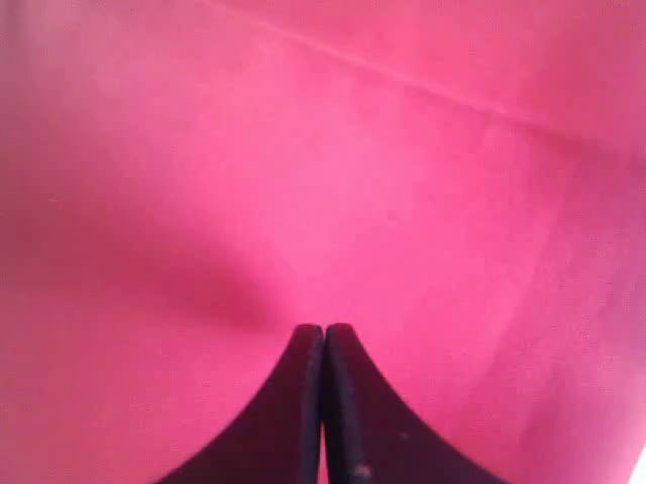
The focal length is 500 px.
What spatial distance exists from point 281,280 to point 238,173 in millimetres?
31

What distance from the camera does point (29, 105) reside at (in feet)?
0.44

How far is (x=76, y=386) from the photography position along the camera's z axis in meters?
0.14

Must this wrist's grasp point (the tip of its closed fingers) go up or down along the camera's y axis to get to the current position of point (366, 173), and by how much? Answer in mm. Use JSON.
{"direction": "up", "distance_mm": 46}

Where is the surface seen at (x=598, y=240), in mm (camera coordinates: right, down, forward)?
(70, 5, 126)

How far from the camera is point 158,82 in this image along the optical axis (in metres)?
0.13

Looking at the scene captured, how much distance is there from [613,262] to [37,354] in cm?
15.4

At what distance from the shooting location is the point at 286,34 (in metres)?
0.13

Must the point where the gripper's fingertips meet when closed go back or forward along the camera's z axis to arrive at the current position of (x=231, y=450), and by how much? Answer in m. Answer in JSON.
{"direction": "back", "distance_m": 0.052}

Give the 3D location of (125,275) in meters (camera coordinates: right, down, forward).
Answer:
(-0.053, 0.015, 0.136)

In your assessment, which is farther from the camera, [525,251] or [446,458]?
[525,251]

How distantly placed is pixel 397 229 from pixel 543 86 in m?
0.05

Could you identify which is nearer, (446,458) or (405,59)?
(446,458)

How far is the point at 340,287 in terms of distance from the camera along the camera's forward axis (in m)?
0.13

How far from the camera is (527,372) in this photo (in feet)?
0.43

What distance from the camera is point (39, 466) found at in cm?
14.1

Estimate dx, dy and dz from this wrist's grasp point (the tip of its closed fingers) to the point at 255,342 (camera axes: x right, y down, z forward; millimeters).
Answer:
(-19, -1, 15)

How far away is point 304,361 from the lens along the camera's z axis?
0.312 feet

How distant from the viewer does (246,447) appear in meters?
0.07

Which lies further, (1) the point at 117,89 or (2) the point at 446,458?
(1) the point at 117,89

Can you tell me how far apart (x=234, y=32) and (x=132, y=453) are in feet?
0.39

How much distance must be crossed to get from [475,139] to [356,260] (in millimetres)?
43

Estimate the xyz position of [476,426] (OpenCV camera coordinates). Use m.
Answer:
(0.041, 0.054, 0.132)

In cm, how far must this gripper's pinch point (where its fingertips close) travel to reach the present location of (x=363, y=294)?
2.1

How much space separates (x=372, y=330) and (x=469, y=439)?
0.04 m
